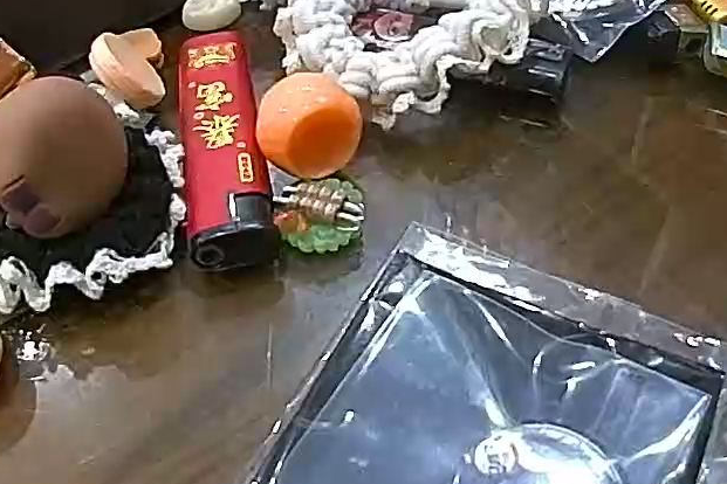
Query: Compared with the brown round toy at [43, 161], is the red lighter further right or left in the photo?
1. right 2. left
Result: 1. right
Query: From the orange ball at [309, 124] to the red lighter at [225, 172]: what is the 3D move in camera-relative left/right, up/down and forward/back?
Result: 1.9 cm to the left; 1.0 cm down; 0.1 cm forward
Query: Quick check: is the orange ball less than 0.9 cm wide?
1. Yes 2. No
Result: 2. No
